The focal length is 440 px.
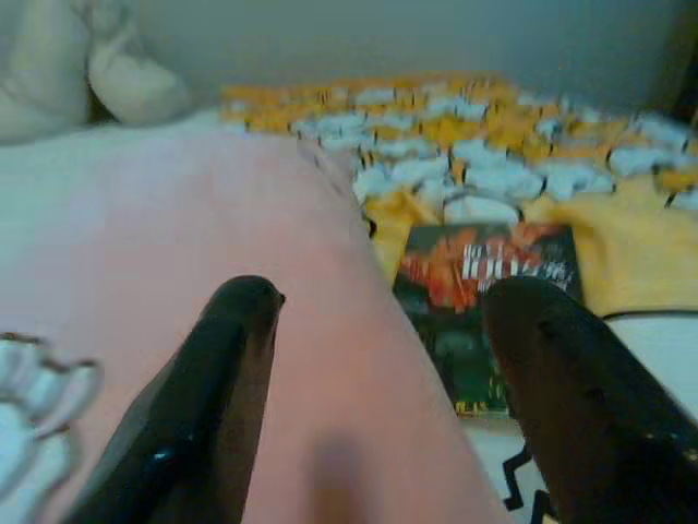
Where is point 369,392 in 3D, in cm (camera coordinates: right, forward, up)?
(0.7, 15.9, -4.7)

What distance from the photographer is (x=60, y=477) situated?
0.437ft

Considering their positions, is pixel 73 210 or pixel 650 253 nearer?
pixel 73 210

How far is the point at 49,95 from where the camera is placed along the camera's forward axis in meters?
0.958

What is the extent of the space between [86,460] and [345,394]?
0.082 metres

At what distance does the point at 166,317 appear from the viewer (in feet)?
0.570

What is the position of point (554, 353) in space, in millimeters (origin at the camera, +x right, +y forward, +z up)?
(34, 74, -16)

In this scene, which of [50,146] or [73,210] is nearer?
[73,210]

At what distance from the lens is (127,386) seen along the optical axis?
152 millimetres

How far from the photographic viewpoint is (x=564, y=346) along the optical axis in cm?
7.2

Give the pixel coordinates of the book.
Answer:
(478, 293)

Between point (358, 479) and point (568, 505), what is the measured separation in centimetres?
7.7

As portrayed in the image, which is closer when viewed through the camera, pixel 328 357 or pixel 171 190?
pixel 328 357

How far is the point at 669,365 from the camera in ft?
0.831

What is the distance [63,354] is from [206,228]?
80 mm

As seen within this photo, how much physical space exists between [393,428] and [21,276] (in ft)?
0.611

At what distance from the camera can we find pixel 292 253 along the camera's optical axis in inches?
8.07

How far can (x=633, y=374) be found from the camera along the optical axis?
2.56 inches
